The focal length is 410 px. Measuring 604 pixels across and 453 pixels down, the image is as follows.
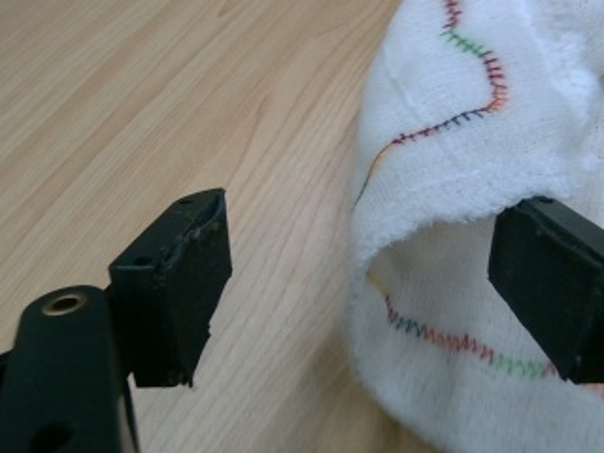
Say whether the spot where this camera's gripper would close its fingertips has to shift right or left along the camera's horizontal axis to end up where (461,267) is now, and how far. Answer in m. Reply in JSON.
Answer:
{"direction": "right", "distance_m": 0.025}

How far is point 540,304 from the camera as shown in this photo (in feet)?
0.26

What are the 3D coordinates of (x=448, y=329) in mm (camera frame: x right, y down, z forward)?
(38, 27, 104)

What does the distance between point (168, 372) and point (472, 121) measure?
80mm

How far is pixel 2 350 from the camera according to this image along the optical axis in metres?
0.16

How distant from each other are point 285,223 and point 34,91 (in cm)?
17.3

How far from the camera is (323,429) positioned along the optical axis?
0.12 metres

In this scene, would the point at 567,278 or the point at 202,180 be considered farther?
the point at 202,180

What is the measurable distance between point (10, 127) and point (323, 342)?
7.91 inches

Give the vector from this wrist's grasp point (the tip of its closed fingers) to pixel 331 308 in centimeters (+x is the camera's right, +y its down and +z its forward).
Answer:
(-0.9, 2.6, 2.7)

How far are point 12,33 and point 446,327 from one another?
30.6 cm

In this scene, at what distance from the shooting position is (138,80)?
21.7 centimetres

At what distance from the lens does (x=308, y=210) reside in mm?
157

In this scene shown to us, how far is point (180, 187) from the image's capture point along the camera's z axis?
0.18m

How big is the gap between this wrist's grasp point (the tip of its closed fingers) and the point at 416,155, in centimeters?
3.0

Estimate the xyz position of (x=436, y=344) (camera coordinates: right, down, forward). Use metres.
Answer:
(0.035, 0.031, 0.104)

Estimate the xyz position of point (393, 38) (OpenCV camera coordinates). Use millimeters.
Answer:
(25, -51, 109)

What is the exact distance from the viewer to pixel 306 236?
0.15 meters

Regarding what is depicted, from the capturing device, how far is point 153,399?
0.14m

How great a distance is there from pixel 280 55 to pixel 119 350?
6.71 inches

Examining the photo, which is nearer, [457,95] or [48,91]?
[457,95]

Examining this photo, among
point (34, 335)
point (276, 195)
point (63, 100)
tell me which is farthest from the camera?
point (63, 100)

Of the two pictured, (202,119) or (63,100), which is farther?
(63,100)

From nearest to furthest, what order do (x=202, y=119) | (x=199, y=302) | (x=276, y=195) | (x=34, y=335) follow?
(x=34, y=335) < (x=199, y=302) < (x=276, y=195) < (x=202, y=119)

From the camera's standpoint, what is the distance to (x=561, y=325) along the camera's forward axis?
0.237 ft

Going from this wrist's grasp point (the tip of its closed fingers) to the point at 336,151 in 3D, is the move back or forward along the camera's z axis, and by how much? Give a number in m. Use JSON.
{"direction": "forward", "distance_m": 0.057}
